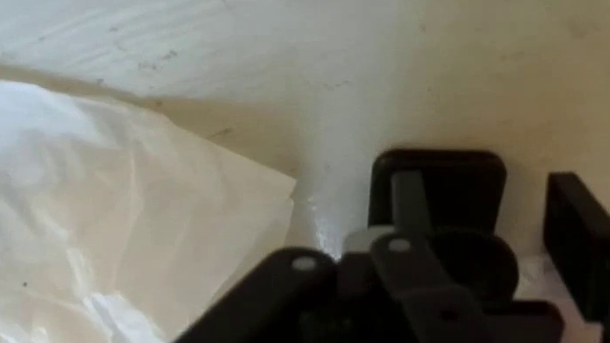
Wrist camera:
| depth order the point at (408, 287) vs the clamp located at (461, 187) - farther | clamp located at (461, 187) |
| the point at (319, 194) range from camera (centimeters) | 22.9 |
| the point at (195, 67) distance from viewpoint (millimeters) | 201 |
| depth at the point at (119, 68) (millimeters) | 201 |
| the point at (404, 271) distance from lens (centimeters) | 11.7 |
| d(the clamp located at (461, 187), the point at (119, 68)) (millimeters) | 116 |
